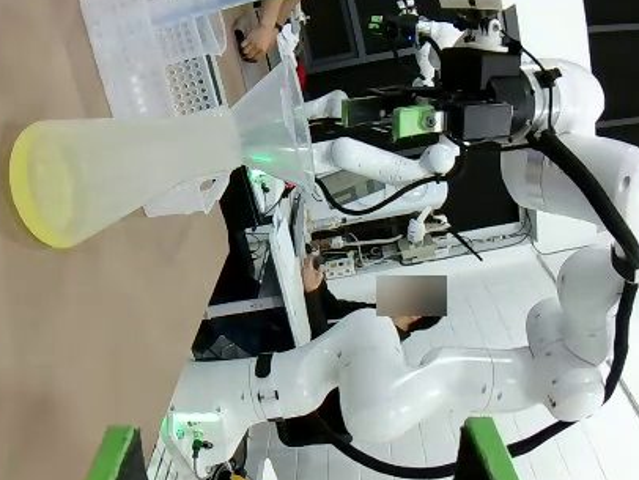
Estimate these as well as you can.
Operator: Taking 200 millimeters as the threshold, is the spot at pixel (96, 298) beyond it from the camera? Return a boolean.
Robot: true
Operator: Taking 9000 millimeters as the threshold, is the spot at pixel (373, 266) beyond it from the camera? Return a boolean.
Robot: false
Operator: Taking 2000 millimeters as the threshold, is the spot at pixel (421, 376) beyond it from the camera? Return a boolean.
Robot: false
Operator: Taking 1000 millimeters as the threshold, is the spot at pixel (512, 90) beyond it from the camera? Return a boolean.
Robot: false
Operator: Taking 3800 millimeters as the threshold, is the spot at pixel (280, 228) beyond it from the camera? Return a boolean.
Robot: false
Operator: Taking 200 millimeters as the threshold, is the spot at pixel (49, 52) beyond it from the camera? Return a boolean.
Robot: true
